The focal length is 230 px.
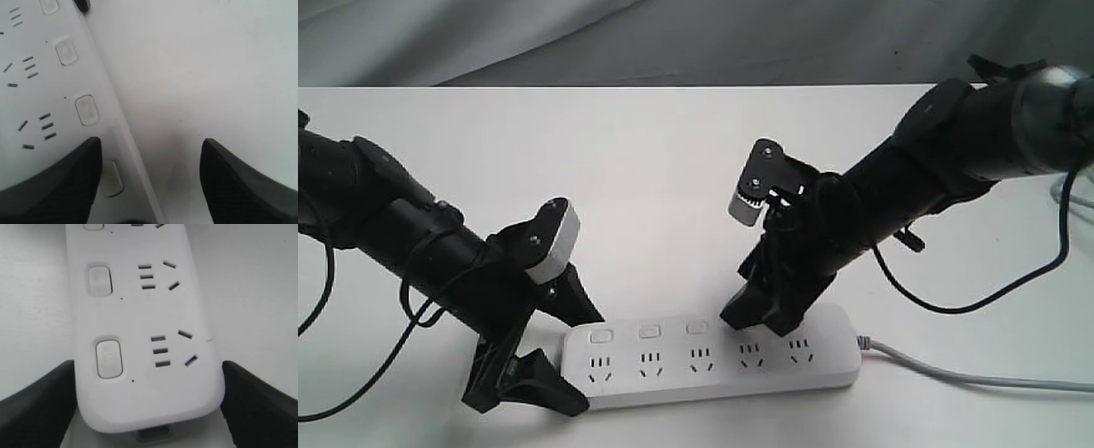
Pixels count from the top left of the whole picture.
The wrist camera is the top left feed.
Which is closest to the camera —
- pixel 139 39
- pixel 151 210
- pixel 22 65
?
pixel 151 210

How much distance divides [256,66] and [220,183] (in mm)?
92

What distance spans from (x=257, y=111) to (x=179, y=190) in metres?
0.070

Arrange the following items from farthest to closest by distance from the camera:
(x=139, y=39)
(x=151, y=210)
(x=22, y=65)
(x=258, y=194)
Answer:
(x=139, y=39) → (x=22, y=65) → (x=151, y=210) → (x=258, y=194)

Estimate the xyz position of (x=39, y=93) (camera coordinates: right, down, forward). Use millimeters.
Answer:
(-65, -5, 138)

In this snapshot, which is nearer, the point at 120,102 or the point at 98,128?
the point at 98,128

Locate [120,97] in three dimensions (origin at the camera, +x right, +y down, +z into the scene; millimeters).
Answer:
(-19, -3, 159)

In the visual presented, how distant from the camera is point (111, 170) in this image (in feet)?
0.406

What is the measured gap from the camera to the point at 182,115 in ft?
0.497

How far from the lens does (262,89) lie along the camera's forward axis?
5.89 inches

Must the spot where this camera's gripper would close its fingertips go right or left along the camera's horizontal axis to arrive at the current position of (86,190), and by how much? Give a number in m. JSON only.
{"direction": "left", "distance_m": 0.028}

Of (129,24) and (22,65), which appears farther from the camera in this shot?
(129,24)

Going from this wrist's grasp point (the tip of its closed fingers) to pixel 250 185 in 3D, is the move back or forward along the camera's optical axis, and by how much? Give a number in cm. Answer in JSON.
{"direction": "back", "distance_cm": 4.7}

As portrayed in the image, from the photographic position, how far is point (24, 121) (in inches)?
5.32

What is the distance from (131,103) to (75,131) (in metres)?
0.043

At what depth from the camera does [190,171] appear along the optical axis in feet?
0.470

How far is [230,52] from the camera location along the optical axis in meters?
0.157

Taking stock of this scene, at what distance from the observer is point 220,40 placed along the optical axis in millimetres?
160

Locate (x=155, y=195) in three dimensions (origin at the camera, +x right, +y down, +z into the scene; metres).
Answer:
(0.004, 0.057, 0.141)

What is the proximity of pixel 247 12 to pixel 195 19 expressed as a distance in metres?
0.036

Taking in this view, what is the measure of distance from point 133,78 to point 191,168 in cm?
7.1

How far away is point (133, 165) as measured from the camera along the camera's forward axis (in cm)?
12.4

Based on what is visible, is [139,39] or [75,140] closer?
[75,140]

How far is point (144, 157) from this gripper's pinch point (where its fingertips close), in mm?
28

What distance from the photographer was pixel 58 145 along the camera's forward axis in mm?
130

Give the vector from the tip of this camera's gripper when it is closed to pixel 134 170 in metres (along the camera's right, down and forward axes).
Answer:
(-0.009, 0.003, 0.003)

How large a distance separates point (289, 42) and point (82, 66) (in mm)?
137
